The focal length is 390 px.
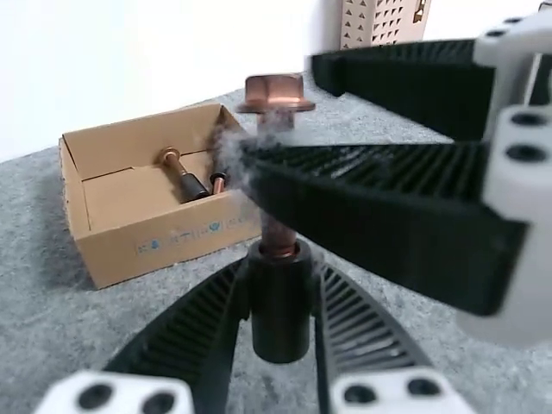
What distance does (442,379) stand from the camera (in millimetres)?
75

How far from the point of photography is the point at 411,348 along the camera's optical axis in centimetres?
8.6

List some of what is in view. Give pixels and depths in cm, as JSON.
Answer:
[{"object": "black sleeve", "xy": [281, 315], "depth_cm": 12.4}, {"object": "cardboard box", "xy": [156, 245], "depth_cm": 28.6}, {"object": "copper bolt", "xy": [273, 93], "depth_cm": 11.2}]

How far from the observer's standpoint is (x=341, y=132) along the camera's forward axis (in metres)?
0.487

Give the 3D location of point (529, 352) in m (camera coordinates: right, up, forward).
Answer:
(0.157, -0.091, 0.242)

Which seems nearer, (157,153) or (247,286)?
(247,286)

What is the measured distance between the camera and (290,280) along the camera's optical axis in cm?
11.9

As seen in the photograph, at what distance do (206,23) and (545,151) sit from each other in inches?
20.99

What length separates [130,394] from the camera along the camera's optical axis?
72 mm

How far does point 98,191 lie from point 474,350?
1.131ft

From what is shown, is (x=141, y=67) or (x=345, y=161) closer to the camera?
(x=345, y=161)

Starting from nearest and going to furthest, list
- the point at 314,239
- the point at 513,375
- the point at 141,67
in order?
the point at 314,239 < the point at 513,375 < the point at 141,67

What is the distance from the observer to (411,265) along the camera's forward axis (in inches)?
2.92

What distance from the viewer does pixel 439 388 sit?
74mm

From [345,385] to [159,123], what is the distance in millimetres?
374

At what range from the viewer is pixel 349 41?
2.152ft

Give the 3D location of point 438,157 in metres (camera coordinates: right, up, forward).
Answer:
(0.035, 0.011, 0.084)

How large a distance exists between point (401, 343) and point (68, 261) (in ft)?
0.935
